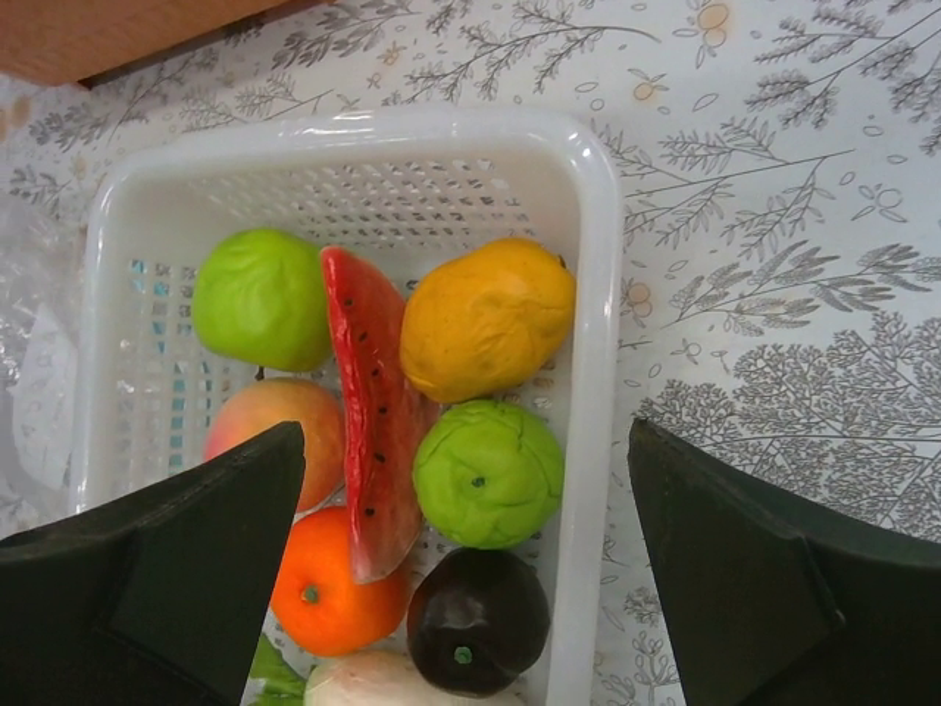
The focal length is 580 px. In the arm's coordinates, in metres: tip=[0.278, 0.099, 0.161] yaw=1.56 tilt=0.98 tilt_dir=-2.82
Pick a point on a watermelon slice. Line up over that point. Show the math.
Watermelon slice: at (390, 415)
Where the gripper would land: (602, 408)
Error right in the picture ≈ -0.090 m
Error up in the picture ≈ -0.004 m
Picture right, in the arm's axes = (cos(yaw), sin(yaw)) = (cos(1.56), sin(1.56)) = (0.011, 1.000)
Picture up, in the arm's axes = (-sin(yaw), cos(yaw)) = (-1.000, 0.011)
Move = error right * picture right + error up * picture up = -0.090 * (0.011, 1.000) + (-0.004) * (-1.000, 0.011) = (0.003, -0.090) m
Target = tip + move = (0.278, 0.099) + (0.003, -0.090) = (0.281, 0.009) m
Distance to move = sqrt(0.003^2 + (-0.090)^2) = 0.090 m
Lined up already (within 0.02 m)? 0.090 >= 0.02, so no
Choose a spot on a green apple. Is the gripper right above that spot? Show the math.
Green apple: at (259, 297)
Where the gripper would land: (602, 408)
Error right in the picture ≈ -0.145 m
Error up in the picture ≈ 0.052 m
Picture right, in the arm's axes = (cos(yaw), sin(yaw)) = (cos(1.56), sin(1.56)) = (0.011, 1.000)
Picture up, in the arm's axes = (-sin(yaw), cos(yaw)) = (-1.000, 0.011)
Move = error right * picture right + error up * picture up = -0.145 * (0.011, 1.000) + 0.052 * (-1.000, 0.011) = (-0.054, -0.144) m
Target = tip + move = (0.278, 0.099) + (-0.054, -0.144) = (0.224, -0.045) m
Distance to move = sqrt((-0.054)^2 + (-0.144)^2) = 0.154 m
Lined up (within 0.02 m)? 0.154 >= 0.02, so no
